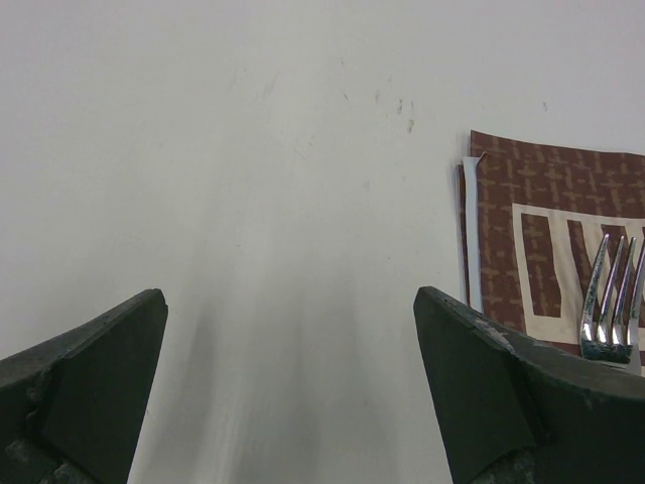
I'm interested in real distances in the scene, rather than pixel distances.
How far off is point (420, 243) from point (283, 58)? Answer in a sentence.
The vector from point (283, 58) to point (420, 243) has a length of 5.9 inches.
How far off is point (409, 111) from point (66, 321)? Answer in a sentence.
The vector from point (66, 321) to point (409, 111) has a length of 8.6 inches.
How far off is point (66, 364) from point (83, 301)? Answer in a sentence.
The vector from point (83, 301) to point (66, 364) has a length of 5.1 inches.
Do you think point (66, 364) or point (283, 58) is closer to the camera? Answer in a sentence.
The nearer to the camera, of point (66, 364) and point (283, 58), is point (66, 364).
